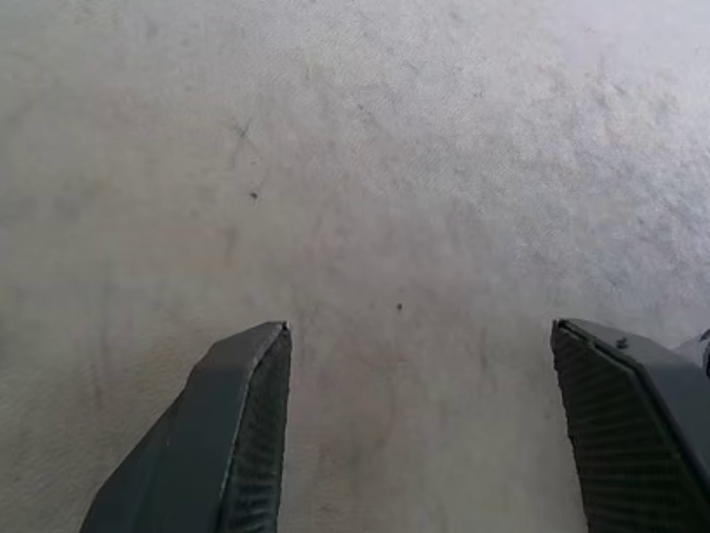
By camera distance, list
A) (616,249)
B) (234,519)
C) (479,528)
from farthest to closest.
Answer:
(616,249) > (479,528) > (234,519)

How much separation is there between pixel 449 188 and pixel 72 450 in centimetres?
9.6

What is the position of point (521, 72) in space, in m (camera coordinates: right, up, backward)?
(0.047, 0.054, -0.193)

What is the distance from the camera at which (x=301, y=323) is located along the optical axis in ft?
0.359

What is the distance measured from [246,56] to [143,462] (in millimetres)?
90

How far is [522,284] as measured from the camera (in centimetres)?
14.3

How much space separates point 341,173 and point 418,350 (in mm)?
39

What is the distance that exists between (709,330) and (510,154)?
0.064 metres

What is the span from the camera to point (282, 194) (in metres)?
0.124

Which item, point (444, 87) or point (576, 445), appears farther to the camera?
point (444, 87)

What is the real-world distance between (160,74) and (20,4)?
0.085 feet

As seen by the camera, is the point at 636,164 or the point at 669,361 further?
the point at 636,164

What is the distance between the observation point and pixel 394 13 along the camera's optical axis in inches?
6.95

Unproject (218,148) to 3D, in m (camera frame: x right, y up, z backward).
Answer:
(-0.024, 0.021, -0.123)

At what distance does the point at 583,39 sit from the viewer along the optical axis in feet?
0.749

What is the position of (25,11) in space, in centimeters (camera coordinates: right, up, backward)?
(-5.7, 4.4, -11.8)

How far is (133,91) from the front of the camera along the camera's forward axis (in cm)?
12.0

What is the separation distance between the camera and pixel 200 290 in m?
0.103

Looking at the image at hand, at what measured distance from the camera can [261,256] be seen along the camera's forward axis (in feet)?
0.373

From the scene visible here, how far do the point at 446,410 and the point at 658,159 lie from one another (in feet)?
0.443

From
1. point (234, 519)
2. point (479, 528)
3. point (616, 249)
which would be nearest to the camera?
point (234, 519)

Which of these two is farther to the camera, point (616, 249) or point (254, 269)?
point (616, 249)

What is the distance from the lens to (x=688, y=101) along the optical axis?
248 mm
